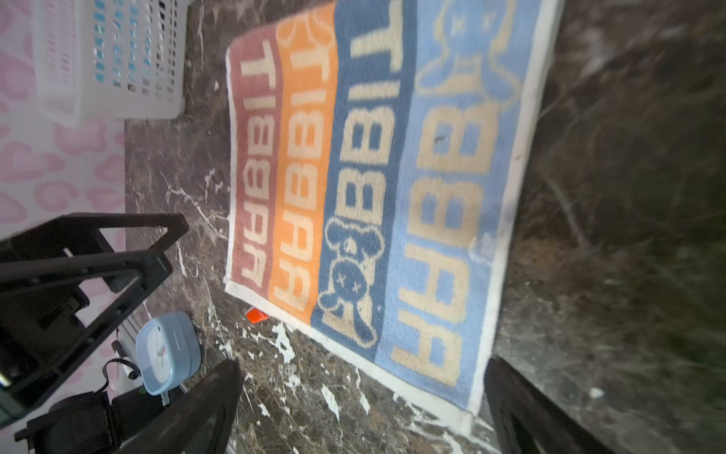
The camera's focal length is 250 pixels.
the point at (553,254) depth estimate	5.0 inches
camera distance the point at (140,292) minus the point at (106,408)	-8.9 inches
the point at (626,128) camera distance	4.3 inches
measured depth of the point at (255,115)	9.9 inches
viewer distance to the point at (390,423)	7.4 inches
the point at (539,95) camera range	5.0 inches
